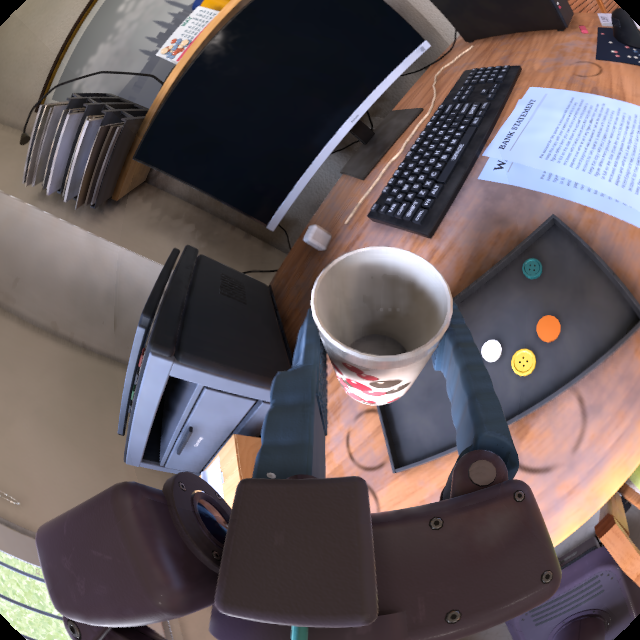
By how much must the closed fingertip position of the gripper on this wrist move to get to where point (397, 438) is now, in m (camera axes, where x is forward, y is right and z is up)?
(0.049, 0.079, -0.122)

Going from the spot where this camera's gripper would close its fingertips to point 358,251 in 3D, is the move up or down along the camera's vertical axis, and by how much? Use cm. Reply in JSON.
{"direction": "up", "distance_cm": 4.9}

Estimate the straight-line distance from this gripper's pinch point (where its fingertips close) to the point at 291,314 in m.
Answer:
0.34

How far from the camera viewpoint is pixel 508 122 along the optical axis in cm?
24.3

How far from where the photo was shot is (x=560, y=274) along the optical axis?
0.549 feet

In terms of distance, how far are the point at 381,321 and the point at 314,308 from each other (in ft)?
0.33

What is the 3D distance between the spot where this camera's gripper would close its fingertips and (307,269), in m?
0.37

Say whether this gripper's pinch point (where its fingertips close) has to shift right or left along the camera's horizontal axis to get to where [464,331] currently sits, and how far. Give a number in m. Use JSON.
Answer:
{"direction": "right", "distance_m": 0.083}

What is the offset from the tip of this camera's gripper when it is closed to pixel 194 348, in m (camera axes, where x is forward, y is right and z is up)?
(0.121, -0.173, -0.033)

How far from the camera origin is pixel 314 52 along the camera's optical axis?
1.150 feet

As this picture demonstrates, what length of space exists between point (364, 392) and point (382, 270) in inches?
3.37

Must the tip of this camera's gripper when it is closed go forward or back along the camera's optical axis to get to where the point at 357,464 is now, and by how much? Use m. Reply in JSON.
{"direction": "forward", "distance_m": 0.078}

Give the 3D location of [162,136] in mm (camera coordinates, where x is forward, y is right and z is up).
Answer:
(382, -329, 383)

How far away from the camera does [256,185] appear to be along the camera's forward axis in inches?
20.42

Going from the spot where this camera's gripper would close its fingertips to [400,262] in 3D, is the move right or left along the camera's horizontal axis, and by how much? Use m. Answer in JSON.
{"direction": "right", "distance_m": 0.049}

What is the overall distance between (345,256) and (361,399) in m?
0.11

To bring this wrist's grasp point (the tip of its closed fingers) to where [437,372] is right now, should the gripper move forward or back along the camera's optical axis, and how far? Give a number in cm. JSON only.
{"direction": "forward", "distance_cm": 4.3}

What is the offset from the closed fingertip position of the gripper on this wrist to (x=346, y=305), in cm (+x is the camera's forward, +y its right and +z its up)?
(-0.8, 1.6, 1.6)

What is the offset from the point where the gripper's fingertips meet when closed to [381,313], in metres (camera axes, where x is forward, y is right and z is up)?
(0.011, 0.048, 0.011)

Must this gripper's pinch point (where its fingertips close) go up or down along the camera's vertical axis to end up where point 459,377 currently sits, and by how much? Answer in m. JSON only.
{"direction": "down", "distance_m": 0.024}
